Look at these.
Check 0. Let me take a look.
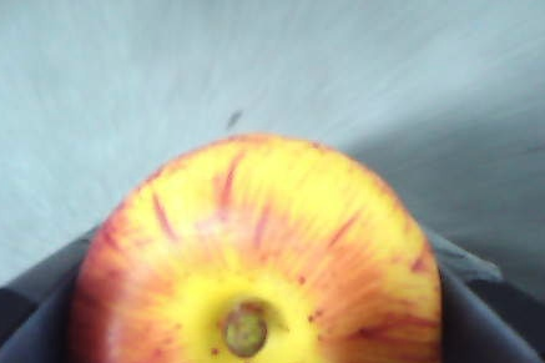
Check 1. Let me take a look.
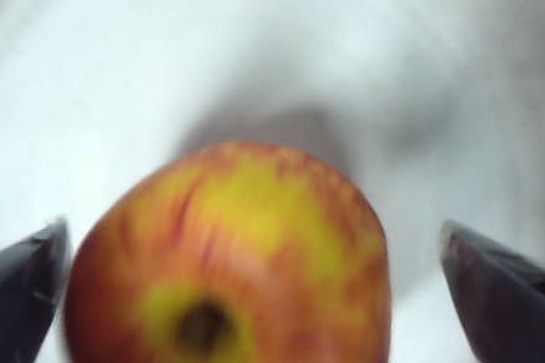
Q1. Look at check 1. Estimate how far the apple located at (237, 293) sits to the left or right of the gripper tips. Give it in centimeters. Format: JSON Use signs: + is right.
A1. {"right_cm": -0.4}

